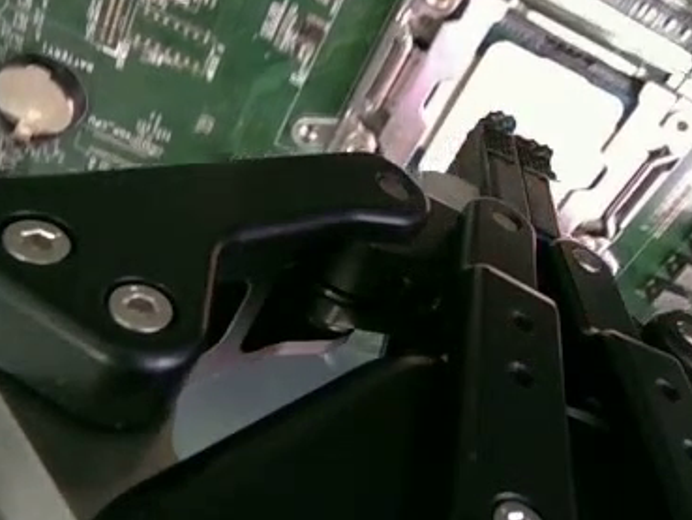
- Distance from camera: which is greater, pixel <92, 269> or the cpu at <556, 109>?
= cpu at <556, 109>
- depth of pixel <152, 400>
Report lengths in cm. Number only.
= 7
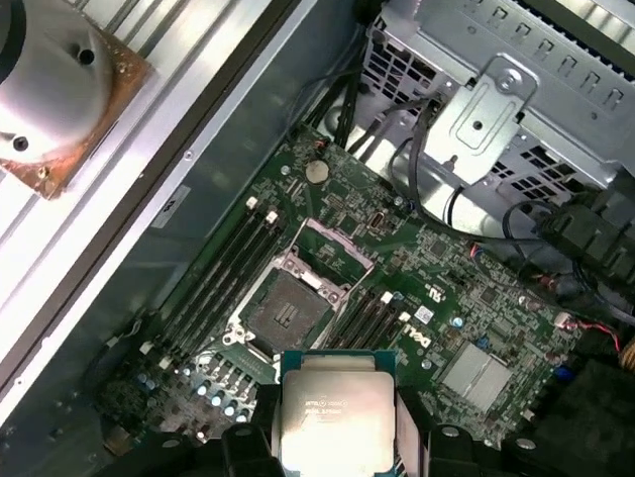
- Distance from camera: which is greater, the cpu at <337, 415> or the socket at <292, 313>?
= socket
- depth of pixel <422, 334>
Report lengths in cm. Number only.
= 34
